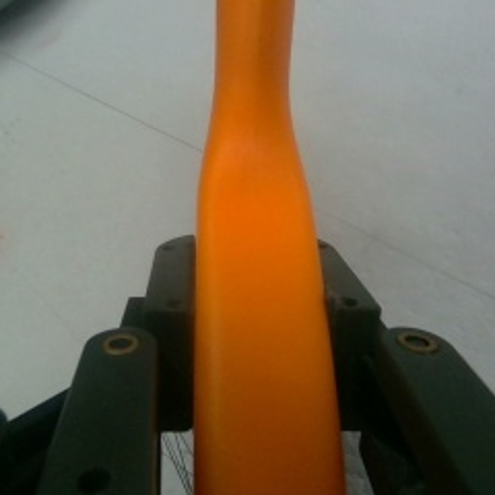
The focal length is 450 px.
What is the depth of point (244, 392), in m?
0.070
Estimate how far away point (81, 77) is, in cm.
25.1
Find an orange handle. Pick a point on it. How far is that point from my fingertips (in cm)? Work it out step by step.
Where the fingertips would meet: at (236, 273), depth ~ 11.2 cm
Orange handle: at (267, 407), depth ~ 6.9 cm
Forward = object depth - fingertip depth = 6.9 - 11.2 = -4.3 cm
Right of the fingertips ~ 0.1 cm
Down from the fingertips ~ 1.8 cm
Straight-line distance = sqrt(forward**2 + right**2 + down**2) = sqrt((-4.3)**2 + 0.1**2 + 1.8**2) = 4.7 cm
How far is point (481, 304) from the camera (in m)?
0.125
